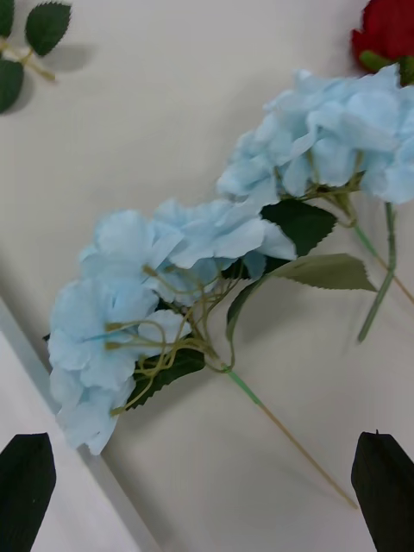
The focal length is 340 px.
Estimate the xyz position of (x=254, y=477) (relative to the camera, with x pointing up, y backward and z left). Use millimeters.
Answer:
(-155, -257, -37)

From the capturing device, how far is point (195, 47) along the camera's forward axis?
1.004 feet

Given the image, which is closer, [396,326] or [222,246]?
[222,246]

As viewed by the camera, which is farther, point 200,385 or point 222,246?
point 200,385

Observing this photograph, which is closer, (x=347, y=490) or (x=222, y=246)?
(x=222, y=246)

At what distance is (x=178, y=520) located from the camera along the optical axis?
9.55 inches

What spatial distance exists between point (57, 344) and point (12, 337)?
0.075 metres

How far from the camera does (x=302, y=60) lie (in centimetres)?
32.6

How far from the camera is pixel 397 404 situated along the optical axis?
290mm

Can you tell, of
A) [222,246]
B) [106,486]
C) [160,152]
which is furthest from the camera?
[160,152]

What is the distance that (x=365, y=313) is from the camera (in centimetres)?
29.7

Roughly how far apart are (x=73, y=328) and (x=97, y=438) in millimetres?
69

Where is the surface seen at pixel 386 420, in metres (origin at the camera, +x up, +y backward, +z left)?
(-0.123, -0.285, -0.155)

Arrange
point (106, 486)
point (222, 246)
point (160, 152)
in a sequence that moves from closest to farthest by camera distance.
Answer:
point (222, 246) < point (106, 486) < point (160, 152)

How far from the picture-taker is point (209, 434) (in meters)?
0.256

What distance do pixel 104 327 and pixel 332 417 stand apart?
0.203m

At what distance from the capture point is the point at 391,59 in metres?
0.282

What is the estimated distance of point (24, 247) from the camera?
0.252m

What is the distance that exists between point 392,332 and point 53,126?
0.338 metres

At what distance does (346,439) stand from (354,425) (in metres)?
0.013

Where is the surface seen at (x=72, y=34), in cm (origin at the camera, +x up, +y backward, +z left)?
(20.6, -28.5, 11.3)

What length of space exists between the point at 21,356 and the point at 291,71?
341 millimetres

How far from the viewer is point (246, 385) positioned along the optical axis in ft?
0.877
